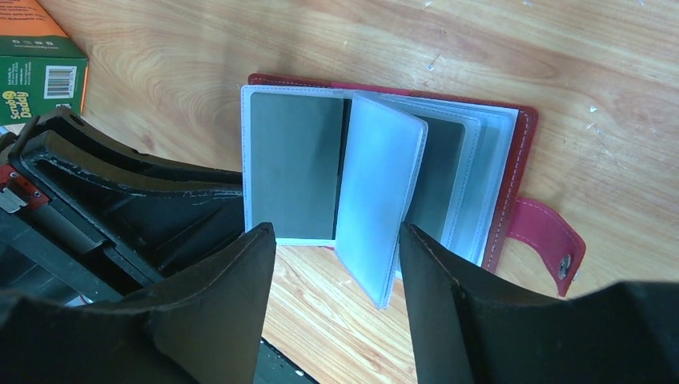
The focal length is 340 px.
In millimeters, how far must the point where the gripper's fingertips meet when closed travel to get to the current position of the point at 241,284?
56

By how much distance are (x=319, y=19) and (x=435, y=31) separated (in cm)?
6.4

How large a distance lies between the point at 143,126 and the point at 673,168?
341mm

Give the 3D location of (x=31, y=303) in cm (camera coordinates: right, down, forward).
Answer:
(-3.2, 1.2, 3.6)

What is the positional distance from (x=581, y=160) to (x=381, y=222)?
0.291 feet

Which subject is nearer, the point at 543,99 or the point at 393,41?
the point at 543,99

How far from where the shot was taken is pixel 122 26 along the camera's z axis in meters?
0.270

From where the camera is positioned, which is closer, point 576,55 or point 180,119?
point 576,55

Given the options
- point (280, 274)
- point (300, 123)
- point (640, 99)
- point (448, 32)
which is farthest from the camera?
point (280, 274)

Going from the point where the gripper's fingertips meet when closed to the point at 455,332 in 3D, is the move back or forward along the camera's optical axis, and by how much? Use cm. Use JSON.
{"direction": "back", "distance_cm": 7.4}

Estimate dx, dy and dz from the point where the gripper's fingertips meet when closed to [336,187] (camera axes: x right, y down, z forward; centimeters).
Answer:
(0.6, -1.9, 4.7)

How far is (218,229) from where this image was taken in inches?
7.74

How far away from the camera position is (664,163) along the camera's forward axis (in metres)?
0.129

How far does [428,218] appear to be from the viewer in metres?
0.169

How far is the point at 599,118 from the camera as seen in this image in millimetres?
135

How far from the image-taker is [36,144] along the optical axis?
5.21 inches

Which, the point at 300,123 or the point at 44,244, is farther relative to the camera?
the point at 300,123

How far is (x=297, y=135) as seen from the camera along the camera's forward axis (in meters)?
0.182

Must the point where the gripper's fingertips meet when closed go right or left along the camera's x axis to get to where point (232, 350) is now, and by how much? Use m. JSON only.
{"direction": "left", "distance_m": 0.021}

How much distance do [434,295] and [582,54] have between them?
11.4 centimetres

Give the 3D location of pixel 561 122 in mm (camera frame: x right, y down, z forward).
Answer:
(94, -29, 142)

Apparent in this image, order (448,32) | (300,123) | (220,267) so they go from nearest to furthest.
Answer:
1. (220,267)
2. (448,32)
3. (300,123)

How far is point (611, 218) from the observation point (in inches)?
5.63

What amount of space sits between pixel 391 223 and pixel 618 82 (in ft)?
0.338

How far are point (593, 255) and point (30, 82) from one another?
0.412 meters

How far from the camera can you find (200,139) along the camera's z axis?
26.2cm

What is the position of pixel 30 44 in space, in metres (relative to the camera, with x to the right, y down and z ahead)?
(-0.251, -0.120, 0.280)
